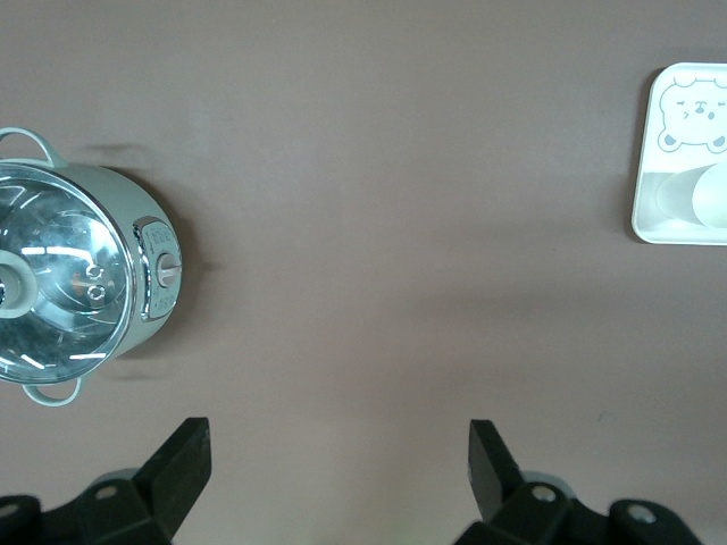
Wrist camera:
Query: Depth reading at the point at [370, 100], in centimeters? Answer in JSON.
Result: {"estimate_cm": 55.7}
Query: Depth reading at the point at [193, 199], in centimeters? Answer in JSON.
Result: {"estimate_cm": 58.3}
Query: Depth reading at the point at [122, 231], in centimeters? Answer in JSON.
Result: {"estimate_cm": 46.7}
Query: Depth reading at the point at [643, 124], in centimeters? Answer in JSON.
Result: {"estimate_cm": 55.8}
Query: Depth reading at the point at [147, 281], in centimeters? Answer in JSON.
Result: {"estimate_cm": 49.0}
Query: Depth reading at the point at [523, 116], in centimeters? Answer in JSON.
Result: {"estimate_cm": 55.9}
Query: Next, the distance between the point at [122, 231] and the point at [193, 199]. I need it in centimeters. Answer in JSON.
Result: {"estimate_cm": 13.2}
